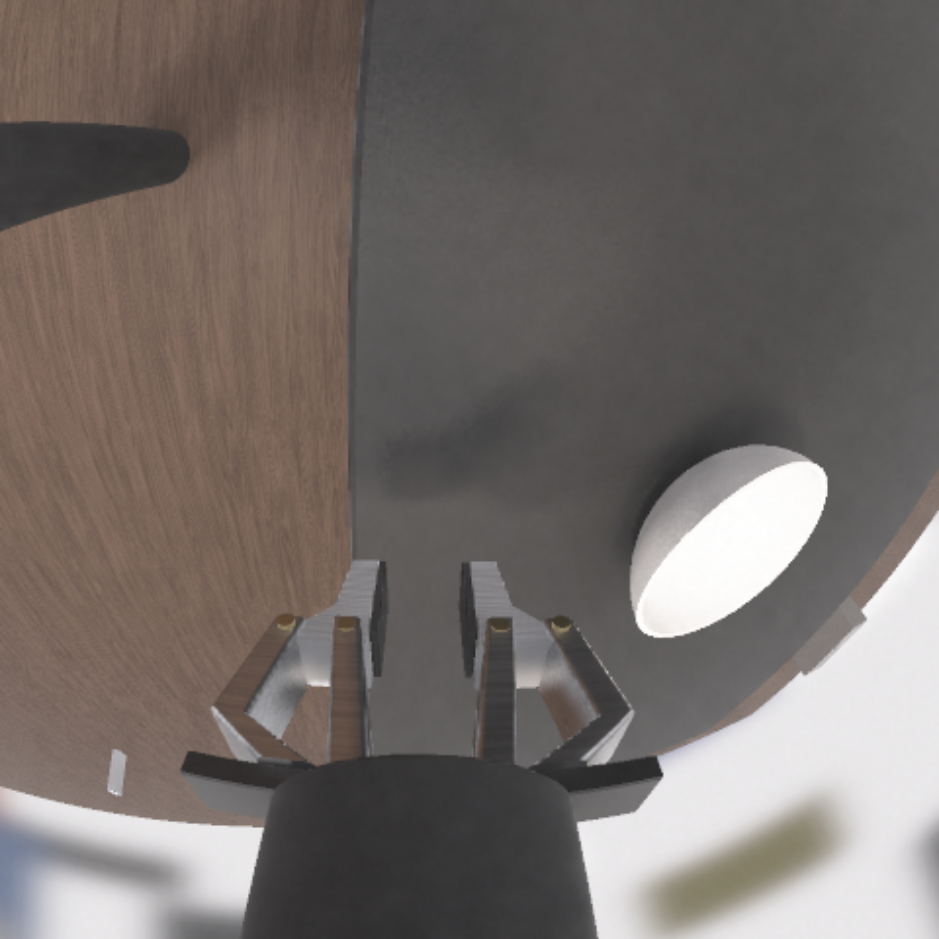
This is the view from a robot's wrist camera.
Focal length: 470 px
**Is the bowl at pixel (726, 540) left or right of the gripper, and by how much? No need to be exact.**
18 cm right

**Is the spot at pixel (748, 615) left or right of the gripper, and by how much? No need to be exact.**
31 cm right

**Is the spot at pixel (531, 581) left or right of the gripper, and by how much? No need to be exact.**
6 cm right

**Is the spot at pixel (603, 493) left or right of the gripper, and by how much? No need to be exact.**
8 cm right

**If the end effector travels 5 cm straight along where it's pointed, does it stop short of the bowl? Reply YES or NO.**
YES

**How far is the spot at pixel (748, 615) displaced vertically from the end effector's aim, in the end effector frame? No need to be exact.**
18 cm down

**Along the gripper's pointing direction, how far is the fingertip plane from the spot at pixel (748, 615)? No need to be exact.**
about 16 cm

